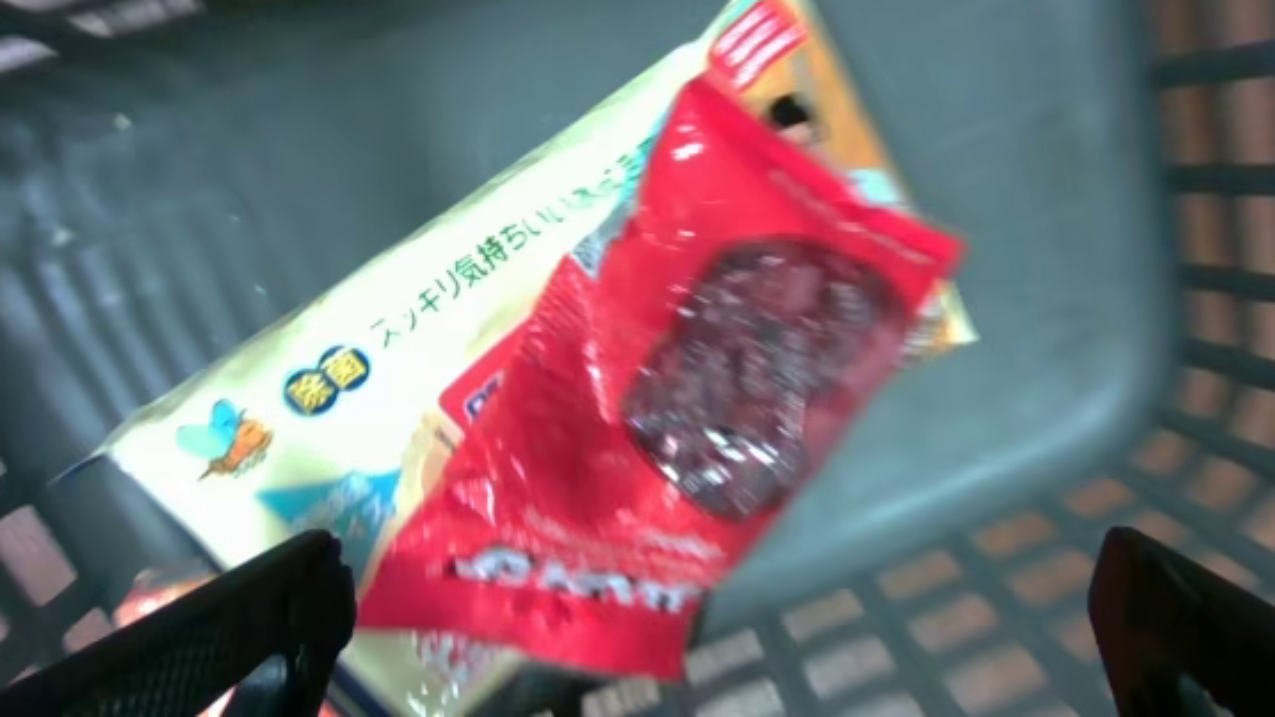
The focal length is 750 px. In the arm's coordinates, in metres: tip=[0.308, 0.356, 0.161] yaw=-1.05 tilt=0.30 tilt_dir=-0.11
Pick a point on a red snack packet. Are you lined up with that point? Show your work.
Red snack packet: at (724, 317)
Spot straight below the gripper: (650, 356)
Gap right in the picture ≈ 0.019 m
Gap up in the picture ≈ 0.010 m
Picture right, in the arm's axes = (cos(yaw), sin(yaw)) = (cos(-1.05), sin(-1.05)) = (0.498, -0.867)
Picture up, in the arm's axes = (-sin(yaw), cos(yaw)) = (0.867, 0.498)
Move = gap right · picture right + gap up · picture up = 0.019 · (0.498, -0.867) + 0.010 · (0.867, 0.498) = (0.018, -0.011) m
New position = tip + move = (0.308, 0.356) + (0.018, -0.011) = (0.326, 0.345) m
Length of the move = √(0.018² + (-0.011)²) = 0.021 m
Lined up (within 0.02 m)? 0.021 ≥ 0.02, so no
